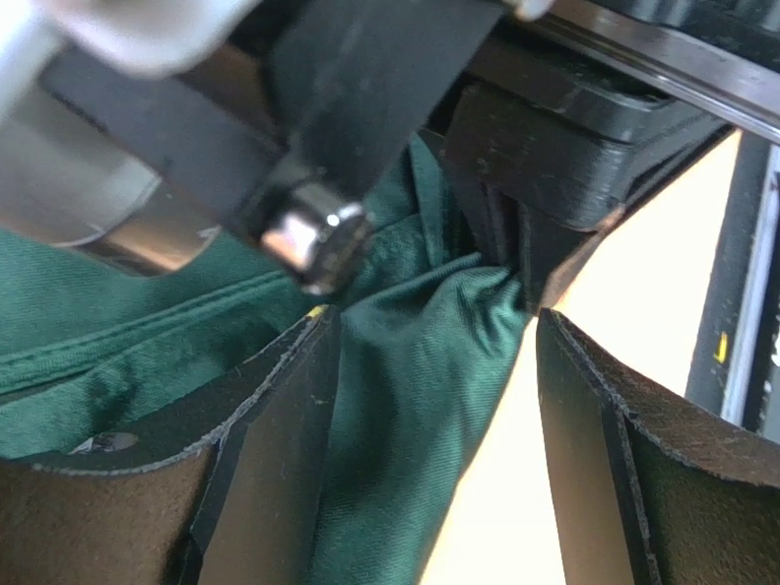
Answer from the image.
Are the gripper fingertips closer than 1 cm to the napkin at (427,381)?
nope
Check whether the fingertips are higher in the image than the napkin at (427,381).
yep
